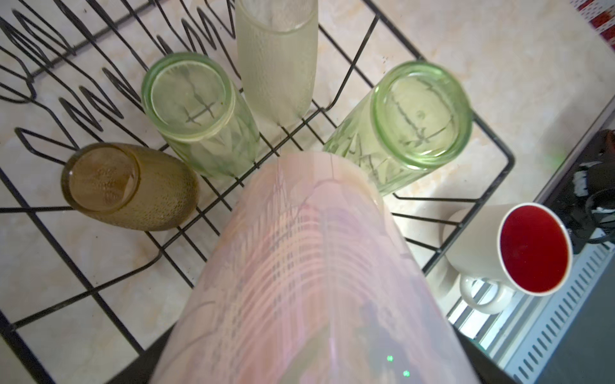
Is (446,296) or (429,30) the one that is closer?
(446,296)

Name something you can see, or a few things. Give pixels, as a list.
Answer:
- glossy pink ceramic mug (309, 266)

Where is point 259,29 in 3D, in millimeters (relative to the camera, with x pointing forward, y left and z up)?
(146, 36, 102)

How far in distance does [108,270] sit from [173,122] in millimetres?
190

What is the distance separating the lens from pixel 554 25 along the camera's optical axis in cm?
37.0

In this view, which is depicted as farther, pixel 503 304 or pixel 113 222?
pixel 503 304

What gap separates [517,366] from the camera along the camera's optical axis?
0.897ft

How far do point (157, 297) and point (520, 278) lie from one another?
0.39 m

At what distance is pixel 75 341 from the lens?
0.721 feet

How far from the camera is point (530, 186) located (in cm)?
31.7

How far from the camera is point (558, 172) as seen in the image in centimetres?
32.4

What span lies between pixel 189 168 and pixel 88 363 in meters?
0.21

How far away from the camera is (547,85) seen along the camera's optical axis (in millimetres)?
349

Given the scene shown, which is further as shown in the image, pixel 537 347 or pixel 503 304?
pixel 537 347

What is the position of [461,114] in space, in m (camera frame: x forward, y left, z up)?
(0.124, -0.086, 0.041)

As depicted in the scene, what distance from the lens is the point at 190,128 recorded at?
15.7 centimetres

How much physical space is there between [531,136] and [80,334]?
62.3 cm

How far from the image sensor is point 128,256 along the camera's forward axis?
236 mm
